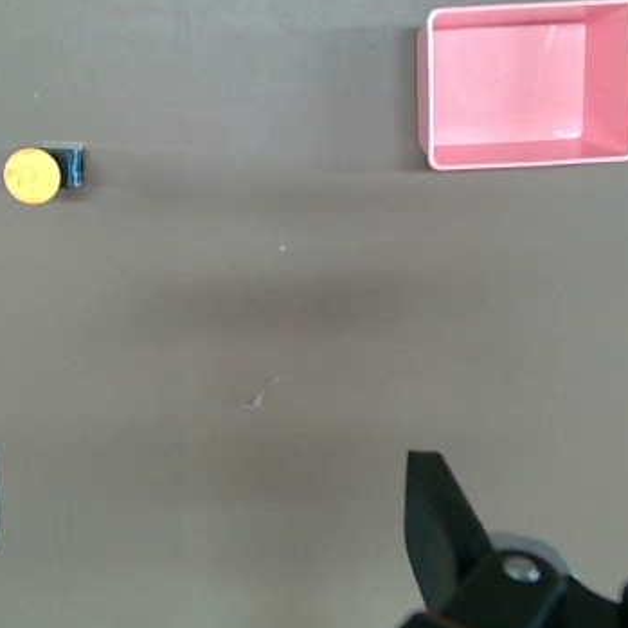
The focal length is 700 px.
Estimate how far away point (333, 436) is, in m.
0.59
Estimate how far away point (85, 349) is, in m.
0.58
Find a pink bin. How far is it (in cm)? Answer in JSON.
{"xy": [531, 85], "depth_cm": 53.6}
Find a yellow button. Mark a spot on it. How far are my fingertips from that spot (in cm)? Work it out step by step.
Where the fingertips would meet: pixel (208, 468), depth ≈ 16.4 cm
Yellow button: pixel (31, 175), depth ≈ 47.9 cm
Forward = object depth - fingertip depth = 47.9 - 16.4 = 31.5 cm
Right of the fingertips ≈ -14.3 cm
Down from the fingertips ≈ -8.7 cm
Distance = sqrt(forward^2 + right^2 + down^2) = sqrt(31.5^2 + (-14.3)^2 + (-8.7)^2) = 35.7 cm
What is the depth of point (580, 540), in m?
0.61
